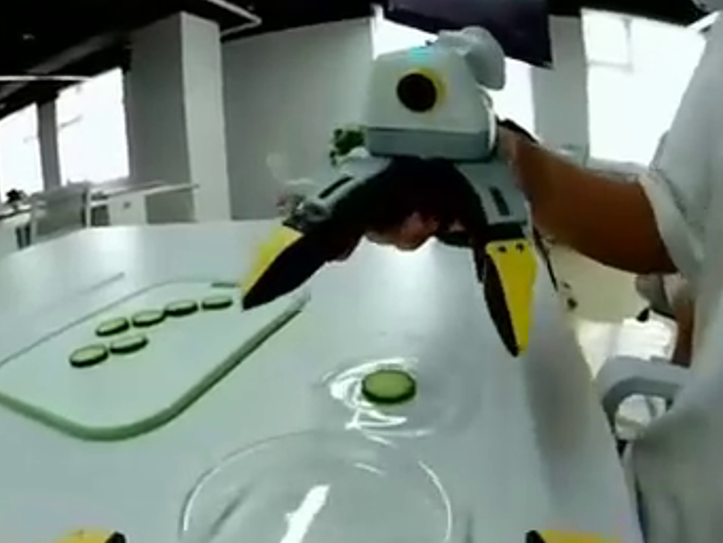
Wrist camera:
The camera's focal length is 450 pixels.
Taking depth into account, the spot at (554, 53) and the spot at (366, 125) are four hundred ninety-four centimetres apart.
Along the camera's viewing axis, the spot at (411, 72) is twenty-three centimetres out.
The spot at (366, 125) appears at a camera distance of twenty-six centimetres.
Depth comparison of the spot at (557, 26) and the spot at (635, 218): the farther is the spot at (557, 26).
Looking through the camera, the spot at (554, 53) is about four hundred nine centimetres away.
A string stretched from the spot at (557, 26) to the spot at (411, 72) would measure five hundred five centimetres.
A straight line from the spot at (453, 127) to the spot at (635, 218) would be twenty-two centimetres long.
In camera coordinates, the spot at (172, 495) has a depth of seventeen centimetres.
